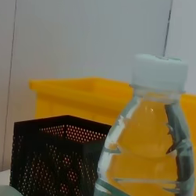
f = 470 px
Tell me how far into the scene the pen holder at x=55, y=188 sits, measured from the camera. Close to 14.1 inches.
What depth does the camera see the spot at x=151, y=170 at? Around 9.6 inches.
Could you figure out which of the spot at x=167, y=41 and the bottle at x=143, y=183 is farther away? The spot at x=167, y=41 is farther.
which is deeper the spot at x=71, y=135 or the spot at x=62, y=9 The spot at x=62, y=9 is further away.
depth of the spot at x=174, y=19 It's roughly 35.1 inches from the lens.
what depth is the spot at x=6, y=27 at Maybe 22.1 inches.
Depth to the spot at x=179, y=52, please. Close to 35.2 inches.
